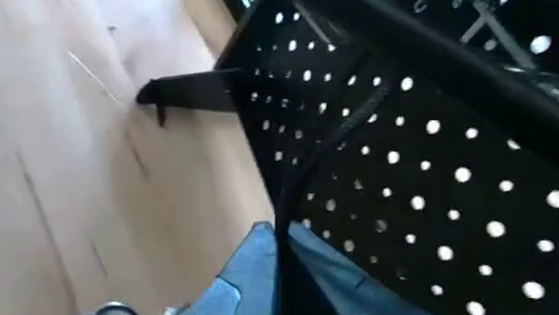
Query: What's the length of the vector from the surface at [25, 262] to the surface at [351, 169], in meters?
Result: 0.173
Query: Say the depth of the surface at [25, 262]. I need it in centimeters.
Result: 18.8
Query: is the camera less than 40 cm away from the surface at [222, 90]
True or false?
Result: true
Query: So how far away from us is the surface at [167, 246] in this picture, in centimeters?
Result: 23.8
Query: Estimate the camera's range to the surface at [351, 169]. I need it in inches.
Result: 9.3
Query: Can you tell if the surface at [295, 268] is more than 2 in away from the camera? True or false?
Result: true
